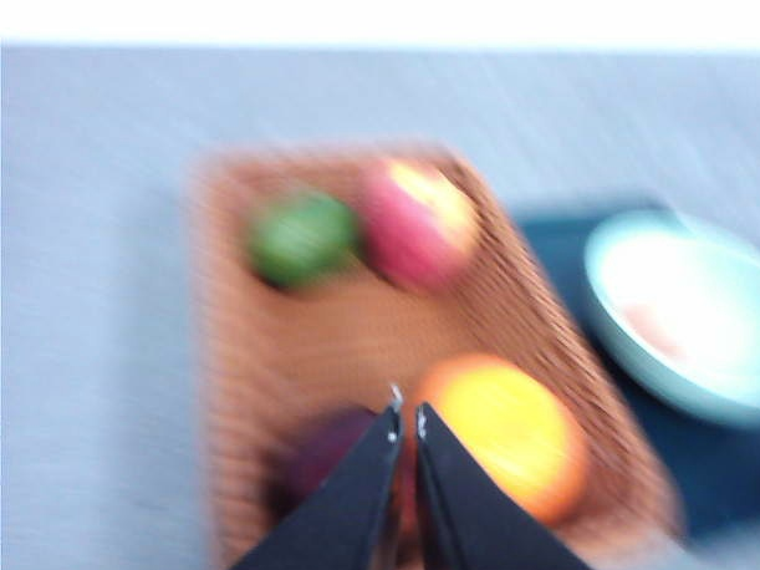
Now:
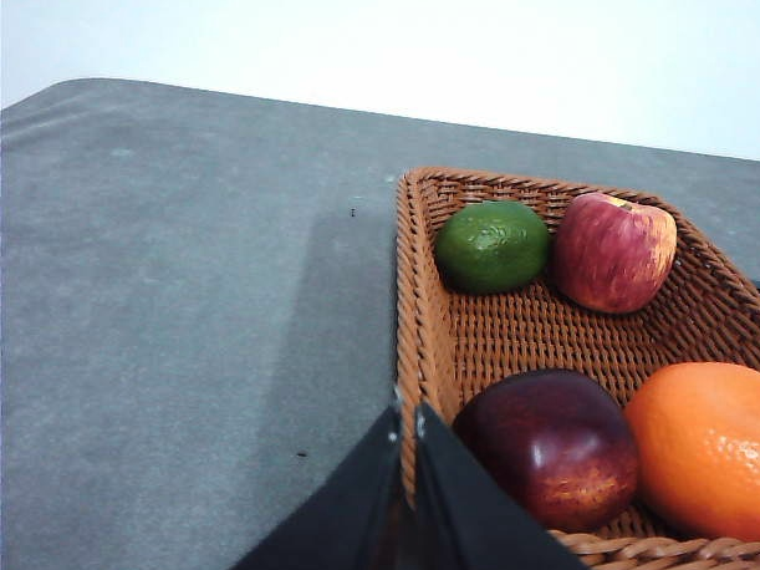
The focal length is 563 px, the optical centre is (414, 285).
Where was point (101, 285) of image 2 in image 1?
out of view
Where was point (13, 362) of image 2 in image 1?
out of view
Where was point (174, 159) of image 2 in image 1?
out of view
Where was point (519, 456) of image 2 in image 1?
hidden
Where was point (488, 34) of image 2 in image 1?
out of view
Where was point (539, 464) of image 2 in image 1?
hidden
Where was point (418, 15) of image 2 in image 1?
out of view
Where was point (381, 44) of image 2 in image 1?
out of view
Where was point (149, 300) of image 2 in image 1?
out of view
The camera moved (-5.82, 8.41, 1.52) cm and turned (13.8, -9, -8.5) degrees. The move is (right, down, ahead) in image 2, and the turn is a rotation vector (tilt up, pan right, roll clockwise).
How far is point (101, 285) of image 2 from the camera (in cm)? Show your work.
Match in image 1: out of view, so can't triangulate
Depth by eye ≈ 33.8 cm
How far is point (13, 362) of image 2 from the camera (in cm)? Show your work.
Match in image 1: out of view, so can't triangulate
Depth by eye ≈ 27.8 cm
